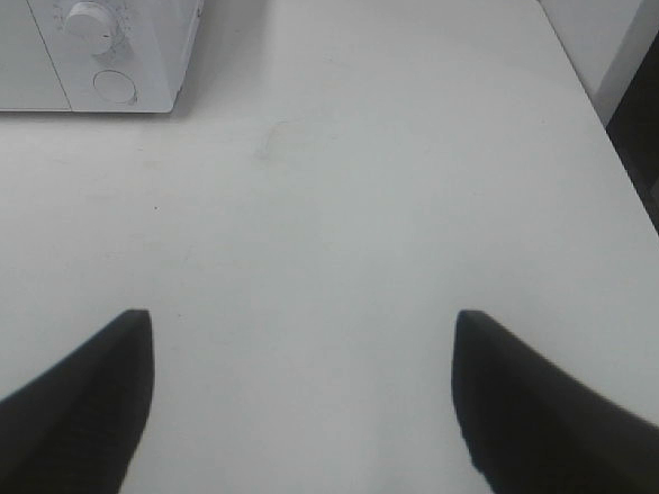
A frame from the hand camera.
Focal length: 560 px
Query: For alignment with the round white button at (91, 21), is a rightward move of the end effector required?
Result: no
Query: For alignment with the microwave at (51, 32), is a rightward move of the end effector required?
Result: no
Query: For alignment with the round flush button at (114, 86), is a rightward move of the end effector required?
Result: no
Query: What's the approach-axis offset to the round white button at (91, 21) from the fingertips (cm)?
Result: Still 35.2 cm.
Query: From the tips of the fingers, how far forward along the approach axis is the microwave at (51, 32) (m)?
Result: Looks like 0.376 m.
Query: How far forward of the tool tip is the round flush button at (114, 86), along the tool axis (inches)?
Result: 15.7 in or so.
